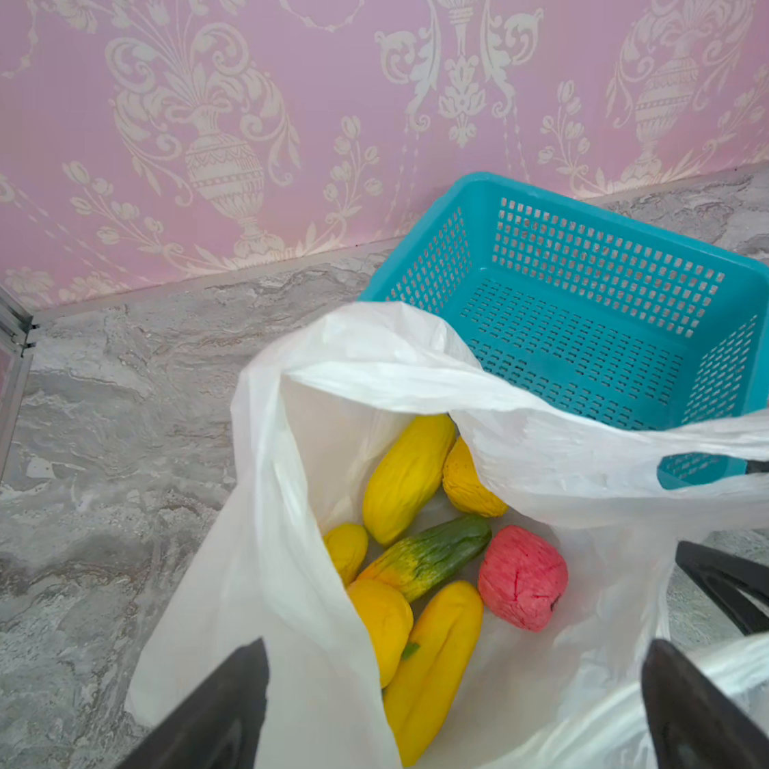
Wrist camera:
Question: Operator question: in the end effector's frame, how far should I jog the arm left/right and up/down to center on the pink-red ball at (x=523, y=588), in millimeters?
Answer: 54 mm to the right / 180 mm down

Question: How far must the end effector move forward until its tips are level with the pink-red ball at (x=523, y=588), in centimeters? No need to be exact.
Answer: 18 cm

